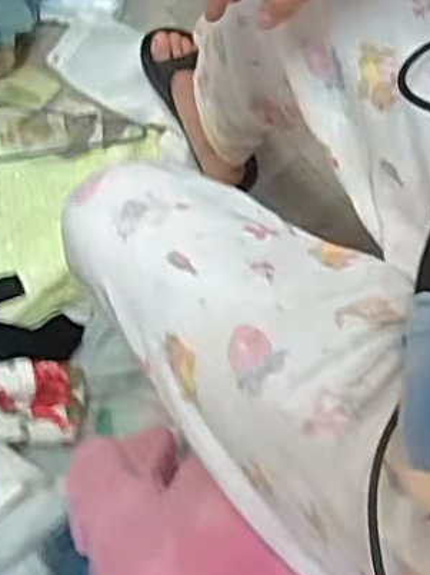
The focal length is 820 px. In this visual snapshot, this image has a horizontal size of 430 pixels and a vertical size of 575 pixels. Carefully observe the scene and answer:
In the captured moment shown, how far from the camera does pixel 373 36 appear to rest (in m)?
0.561

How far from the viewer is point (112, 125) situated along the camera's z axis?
1.053m

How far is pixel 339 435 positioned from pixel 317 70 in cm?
26.7

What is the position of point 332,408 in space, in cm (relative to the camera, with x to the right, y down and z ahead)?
(7.0, 7.0, 49.9)

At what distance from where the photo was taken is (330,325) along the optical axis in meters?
0.532

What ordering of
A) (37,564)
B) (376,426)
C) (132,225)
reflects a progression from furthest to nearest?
1. (37,564)
2. (132,225)
3. (376,426)

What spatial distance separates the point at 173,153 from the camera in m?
1.052

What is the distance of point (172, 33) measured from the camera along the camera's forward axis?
104.6 centimetres

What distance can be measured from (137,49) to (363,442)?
76.3 centimetres

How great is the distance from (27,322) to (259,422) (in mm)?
480

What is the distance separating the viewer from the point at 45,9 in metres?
1.069

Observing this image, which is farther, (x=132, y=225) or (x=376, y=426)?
(x=132, y=225)

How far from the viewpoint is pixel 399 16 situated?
22.11 inches

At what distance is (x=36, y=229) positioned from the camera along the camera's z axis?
0.945 meters

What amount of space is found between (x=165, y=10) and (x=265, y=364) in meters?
0.712

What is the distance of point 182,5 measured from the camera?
3.548 ft

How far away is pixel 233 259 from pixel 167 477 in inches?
10.89

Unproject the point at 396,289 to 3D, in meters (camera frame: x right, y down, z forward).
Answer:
(0.123, 0.001, 0.556)

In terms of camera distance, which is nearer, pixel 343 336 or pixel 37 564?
pixel 343 336

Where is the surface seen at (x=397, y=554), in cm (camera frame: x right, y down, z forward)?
(10.1, 14.4, 46.9)

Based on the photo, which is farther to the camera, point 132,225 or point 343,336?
point 132,225

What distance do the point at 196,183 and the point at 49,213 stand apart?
14.52 inches

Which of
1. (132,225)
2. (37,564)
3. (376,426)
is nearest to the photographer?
(376,426)
